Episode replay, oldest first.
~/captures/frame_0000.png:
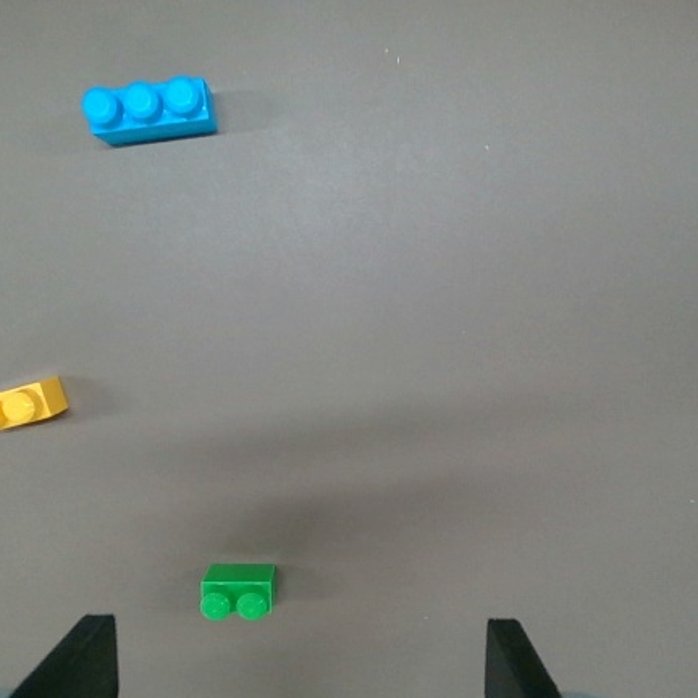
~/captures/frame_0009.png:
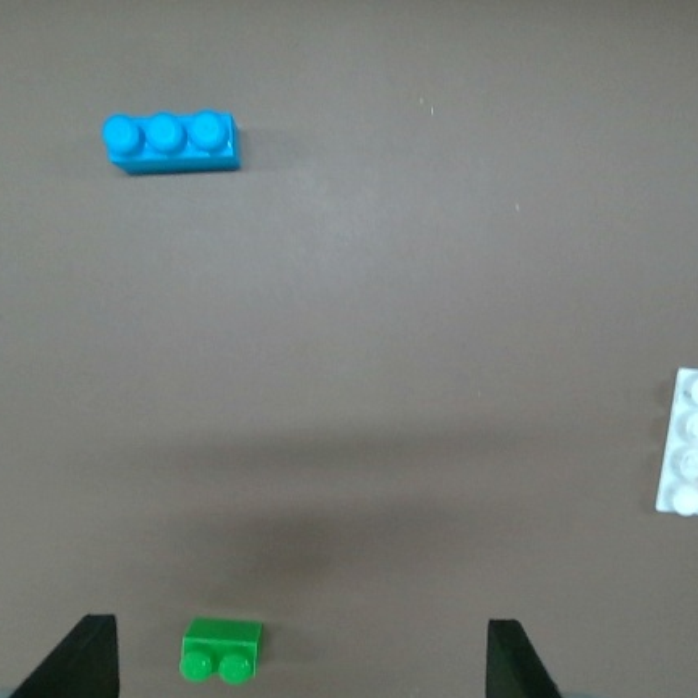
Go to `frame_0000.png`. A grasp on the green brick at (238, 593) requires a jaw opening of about 6.6 cm.
